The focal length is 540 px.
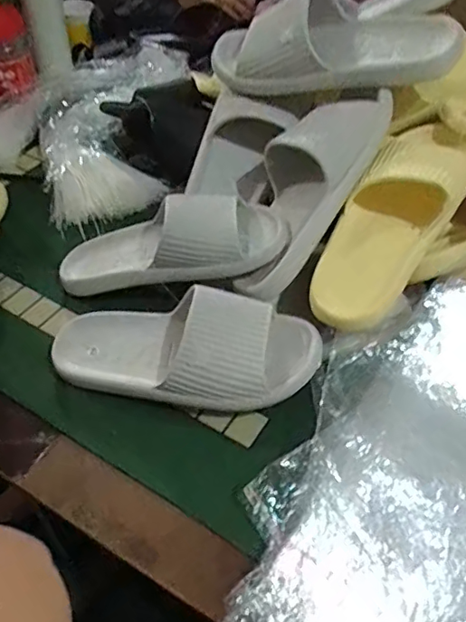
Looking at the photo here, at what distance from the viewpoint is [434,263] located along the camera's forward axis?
54.8 centimetres

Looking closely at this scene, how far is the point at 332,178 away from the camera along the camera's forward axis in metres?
0.562

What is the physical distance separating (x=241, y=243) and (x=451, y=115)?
265 mm

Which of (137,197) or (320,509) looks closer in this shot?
(320,509)

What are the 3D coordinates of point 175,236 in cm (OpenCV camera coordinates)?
(-5.8, -7.4, 55.3)

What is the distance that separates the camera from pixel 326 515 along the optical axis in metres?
0.435

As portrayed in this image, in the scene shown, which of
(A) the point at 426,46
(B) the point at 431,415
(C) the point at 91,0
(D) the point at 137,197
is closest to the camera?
(B) the point at 431,415

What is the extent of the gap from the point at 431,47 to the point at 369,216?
190 mm

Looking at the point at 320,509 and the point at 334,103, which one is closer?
the point at 320,509

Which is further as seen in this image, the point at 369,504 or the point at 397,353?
the point at 397,353

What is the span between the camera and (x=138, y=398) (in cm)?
52.9

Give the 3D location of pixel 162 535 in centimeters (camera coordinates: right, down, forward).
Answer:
(-6.1, 19.4, 45.2)

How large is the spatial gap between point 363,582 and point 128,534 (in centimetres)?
19.9

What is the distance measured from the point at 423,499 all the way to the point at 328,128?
1.252 feet

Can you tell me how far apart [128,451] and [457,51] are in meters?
0.529

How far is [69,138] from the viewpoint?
0.767 m

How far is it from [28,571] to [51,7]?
867mm

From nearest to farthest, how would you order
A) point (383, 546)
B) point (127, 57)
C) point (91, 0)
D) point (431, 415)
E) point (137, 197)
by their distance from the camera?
point (383, 546) → point (431, 415) → point (137, 197) → point (127, 57) → point (91, 0)

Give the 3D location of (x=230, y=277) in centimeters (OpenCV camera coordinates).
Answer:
(-0.3, -3.5, 58.1)

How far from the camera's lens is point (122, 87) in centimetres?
84.6

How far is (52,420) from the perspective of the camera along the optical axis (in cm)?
52.4

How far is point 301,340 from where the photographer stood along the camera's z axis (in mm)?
521

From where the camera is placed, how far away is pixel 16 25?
860 millimetres
